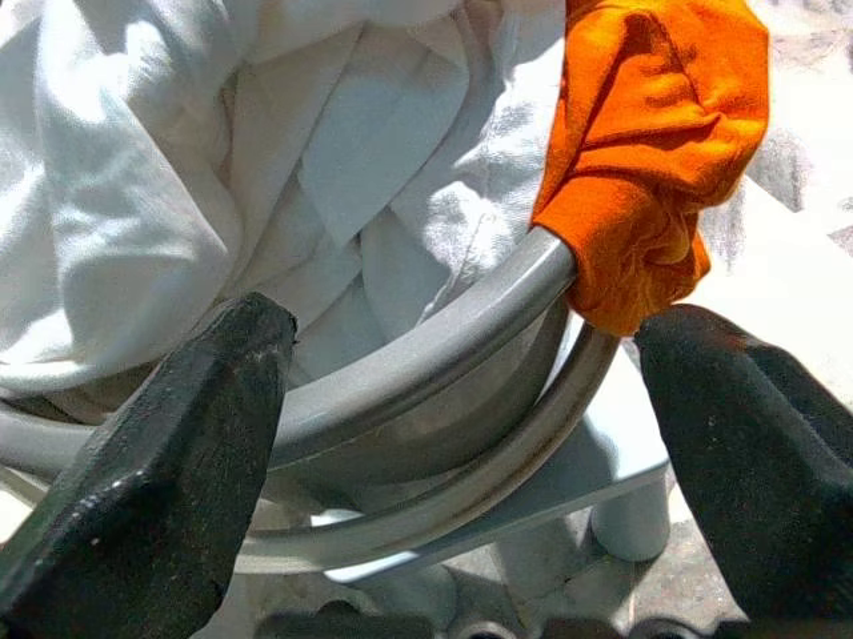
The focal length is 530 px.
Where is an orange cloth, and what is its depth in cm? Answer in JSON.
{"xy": [653, 160], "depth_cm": 13.8}
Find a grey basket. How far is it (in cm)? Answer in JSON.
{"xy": [440, 340], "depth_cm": 12.7}
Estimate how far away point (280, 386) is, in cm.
9.5
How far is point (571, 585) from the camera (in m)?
0.587
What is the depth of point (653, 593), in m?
0.565
